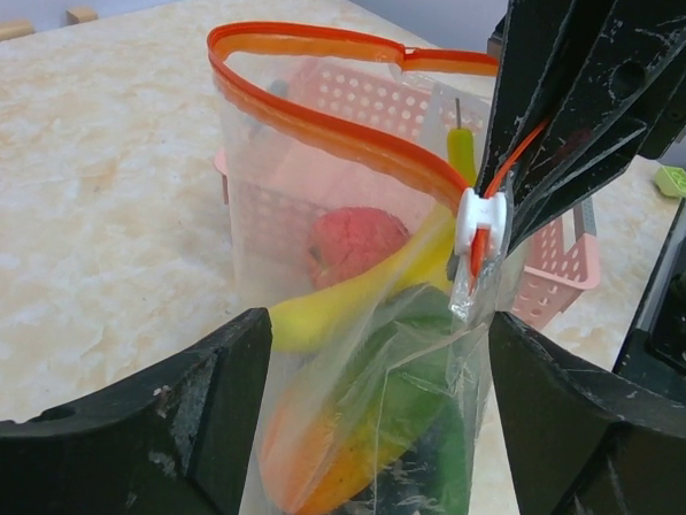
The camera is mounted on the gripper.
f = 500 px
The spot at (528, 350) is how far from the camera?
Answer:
That's 4.2 in.
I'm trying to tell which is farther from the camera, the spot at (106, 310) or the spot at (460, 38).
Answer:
The spot at (460, 38) is further.
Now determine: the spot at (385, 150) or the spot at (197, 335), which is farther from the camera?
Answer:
The spot at (197, 335), by depth.
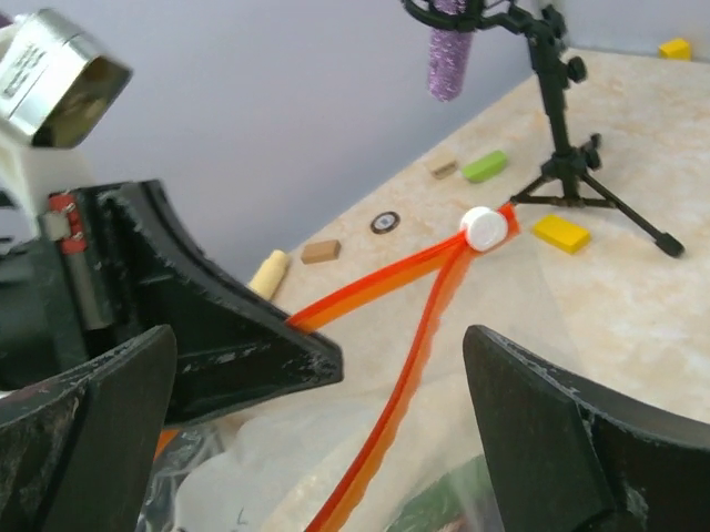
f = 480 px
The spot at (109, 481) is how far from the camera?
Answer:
That's 3.9 in.
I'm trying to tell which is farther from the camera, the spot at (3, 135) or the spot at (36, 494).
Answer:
The spot at (3, 135) is further.
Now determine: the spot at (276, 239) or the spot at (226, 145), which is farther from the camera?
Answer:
The spot at (276, 239), by depth.
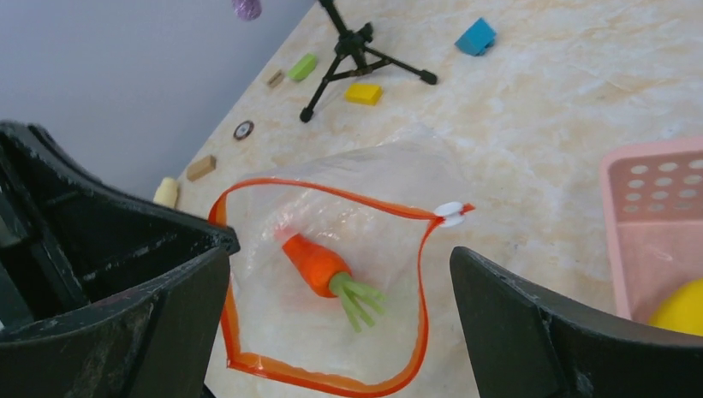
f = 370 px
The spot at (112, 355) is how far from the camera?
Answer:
That's 2.9 in.
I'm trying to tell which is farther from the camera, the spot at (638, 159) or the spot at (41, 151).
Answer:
The spot at (638, 159) is further.
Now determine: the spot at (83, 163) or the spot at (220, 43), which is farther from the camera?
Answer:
The spot at (220, 43), by depth.
